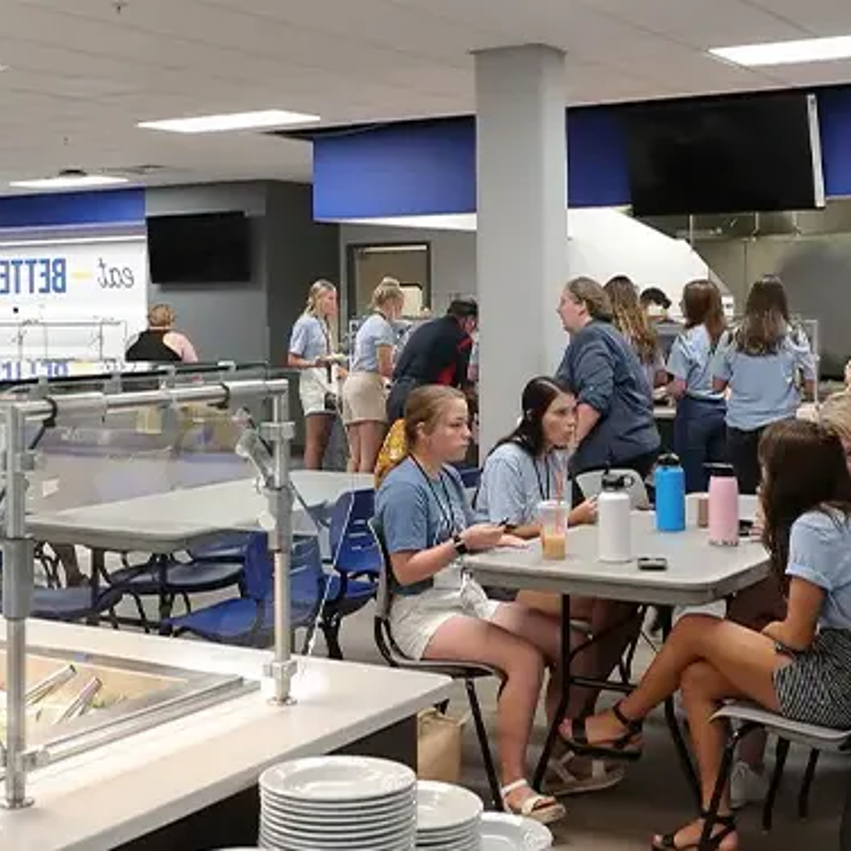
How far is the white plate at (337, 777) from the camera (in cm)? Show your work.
Endpoints: (258, 779), (415, 779)
True span ≈ 18.2 cm
Span in the image = 415 - 258 = 157 px
Focal length ≈ 1870 px
Distance = focal length × true span / span in the image = 1870 × 18.2 / 157 = 216.8 cm
